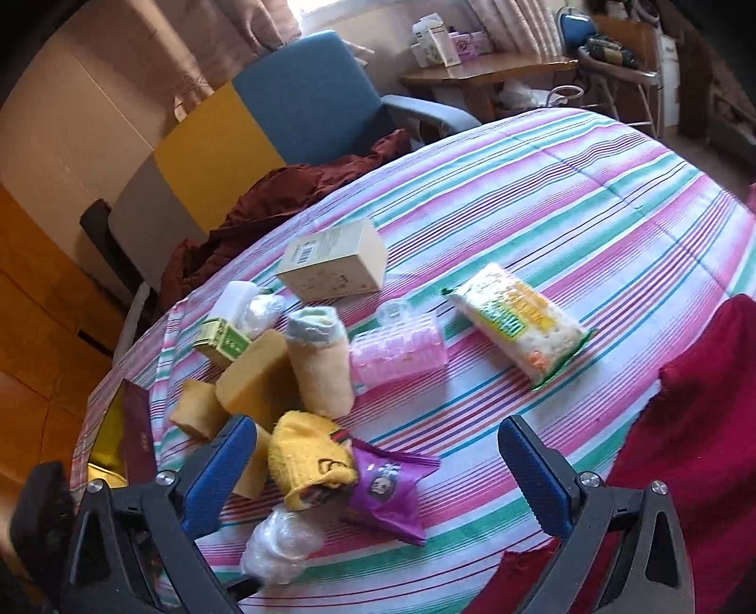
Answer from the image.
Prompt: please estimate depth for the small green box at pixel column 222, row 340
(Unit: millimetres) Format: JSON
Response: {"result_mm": 240}

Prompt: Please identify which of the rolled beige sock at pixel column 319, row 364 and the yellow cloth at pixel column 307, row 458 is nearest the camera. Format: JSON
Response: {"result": "yellow cloth"}

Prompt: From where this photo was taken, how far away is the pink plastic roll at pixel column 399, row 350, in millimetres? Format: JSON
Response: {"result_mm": 188}

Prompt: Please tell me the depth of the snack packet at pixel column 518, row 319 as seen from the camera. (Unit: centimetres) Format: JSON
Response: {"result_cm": 17}

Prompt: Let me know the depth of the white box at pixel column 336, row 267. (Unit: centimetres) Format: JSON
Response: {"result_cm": 25}

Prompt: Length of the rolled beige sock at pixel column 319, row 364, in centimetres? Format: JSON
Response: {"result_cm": 8}

